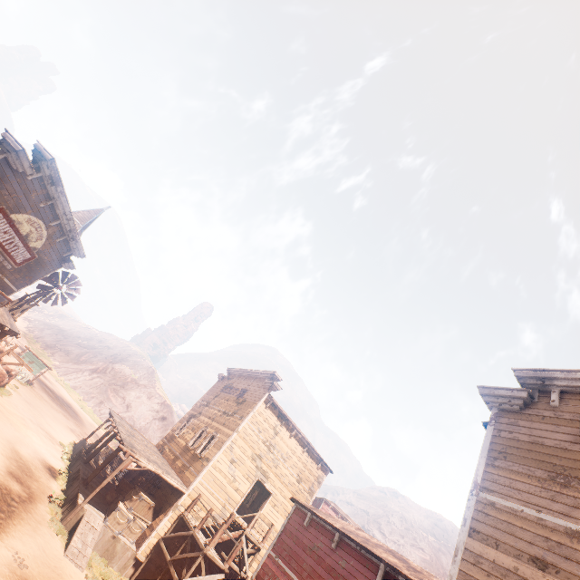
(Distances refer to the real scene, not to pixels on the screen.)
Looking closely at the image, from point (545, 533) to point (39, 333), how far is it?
274 feet

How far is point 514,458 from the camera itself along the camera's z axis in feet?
24.1

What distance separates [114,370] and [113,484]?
45594 mm

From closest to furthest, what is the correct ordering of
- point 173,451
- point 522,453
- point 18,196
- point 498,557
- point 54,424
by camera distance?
point 498,557 < point 522,453 < point 18,196 < point 173,451 < point 54,424

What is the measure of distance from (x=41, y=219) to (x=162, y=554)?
704 inches

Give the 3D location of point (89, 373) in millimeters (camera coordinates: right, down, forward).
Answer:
(-38503, 16079, 55625)

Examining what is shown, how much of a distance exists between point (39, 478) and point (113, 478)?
8.31 meters

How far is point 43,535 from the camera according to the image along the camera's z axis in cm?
1160

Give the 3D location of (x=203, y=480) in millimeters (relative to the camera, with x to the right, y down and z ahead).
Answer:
(-5027, 11080, 16844)

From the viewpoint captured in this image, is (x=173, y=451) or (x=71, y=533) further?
(x=173, y=451)

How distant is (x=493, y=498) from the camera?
6.89 metres

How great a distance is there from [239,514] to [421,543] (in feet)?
226

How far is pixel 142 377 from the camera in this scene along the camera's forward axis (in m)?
63.3

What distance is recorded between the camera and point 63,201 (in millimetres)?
13273

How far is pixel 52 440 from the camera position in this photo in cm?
2164

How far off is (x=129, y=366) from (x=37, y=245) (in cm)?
5886

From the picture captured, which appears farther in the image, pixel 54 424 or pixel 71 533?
pixel 54 424

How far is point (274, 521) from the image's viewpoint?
18.8 meters

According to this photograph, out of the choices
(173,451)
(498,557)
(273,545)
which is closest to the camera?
(498,557)

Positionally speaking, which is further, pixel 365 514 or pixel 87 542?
pixel 365 514

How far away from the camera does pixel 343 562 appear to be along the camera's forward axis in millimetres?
10469

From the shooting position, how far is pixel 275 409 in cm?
2025

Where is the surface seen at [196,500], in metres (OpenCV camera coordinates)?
(-5.23, 11.74, 16.16)
